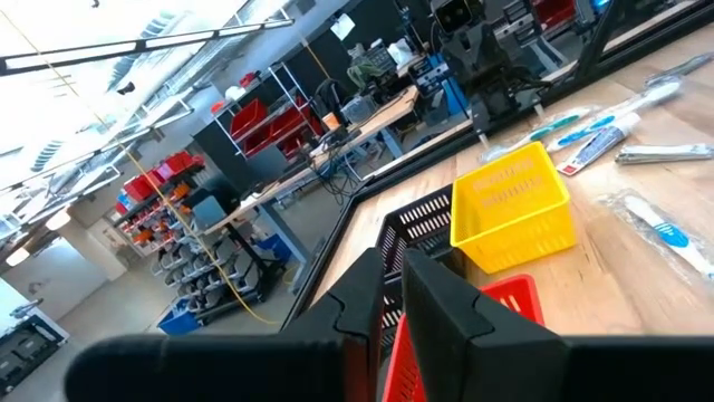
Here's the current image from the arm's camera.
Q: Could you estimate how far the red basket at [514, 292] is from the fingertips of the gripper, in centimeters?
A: Right now, the red basket at [514, 292] is 19.4 centimeters from the gripper tips.
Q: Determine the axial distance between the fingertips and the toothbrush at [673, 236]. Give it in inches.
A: Along the tool axis, the toothbrush at [673, 236] sits beyond the tool tip by 6.1 inches.
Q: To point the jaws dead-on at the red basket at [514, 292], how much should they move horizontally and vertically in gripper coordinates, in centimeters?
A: The sideways and vertical offset from the gripper's axis to the red basket at [514, 292] is 10.4 centimeters to the right and 9.6 centimeters down.
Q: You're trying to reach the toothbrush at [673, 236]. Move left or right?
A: To center on the toothbrush at [673, 236], the arm must translate right.
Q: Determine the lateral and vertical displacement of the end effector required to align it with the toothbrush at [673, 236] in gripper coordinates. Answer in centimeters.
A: Aligning the claw with the toothbrush at [673, 236] in the gripper frame takes 23.1 centimeters to the right and 6.1 centimeters down.
